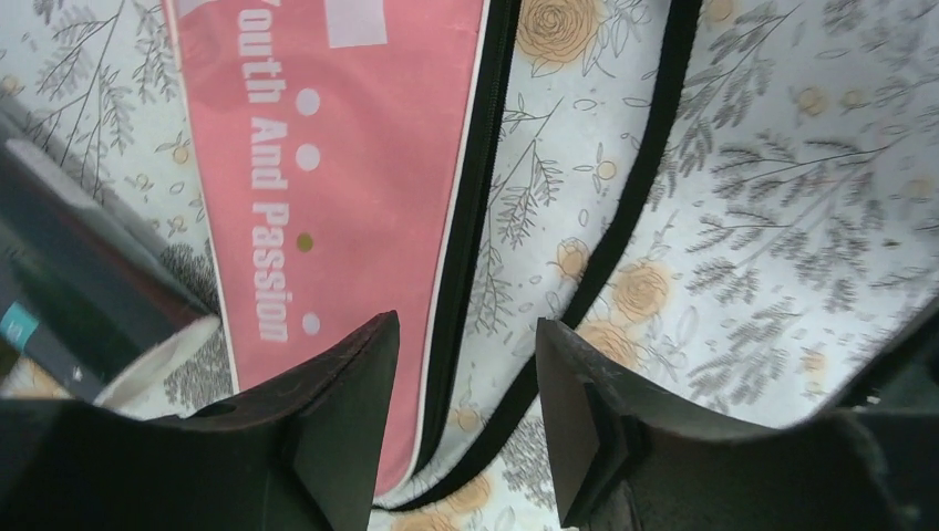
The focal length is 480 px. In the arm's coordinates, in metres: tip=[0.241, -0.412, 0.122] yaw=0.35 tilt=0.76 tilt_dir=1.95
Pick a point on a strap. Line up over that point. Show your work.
Strap: pixel (620, 245)
Where the gripper would land: (473, 287)
Error right in the image ≈ 0.075 m
Error up in the image ≈ 0.021 m
Image right, in the arm's axes = (cos(yaw), sin(yaw)) = (cos(0.35), sin(0.35)) = (0.939, 0.343)
Image up, in the arm's axes = (-sin(yaw), cos(yaw)) = (-0.343, 0.939)
Move = error right × image right + error up × image up = 0.075 × (0.939, 0.343) + 0.021 × (-0.343, 0.939) = (0.063, 0.045) m
Target = tip + move = (0.241, -0.412) + (0.063, 0.045) = (0.304, -0.367) m
Distance to move = √(0.063² + 0.045²) = 0.077 m
Already lined up (within 0.02 m)? 0.077 ≥ 0.02, so no
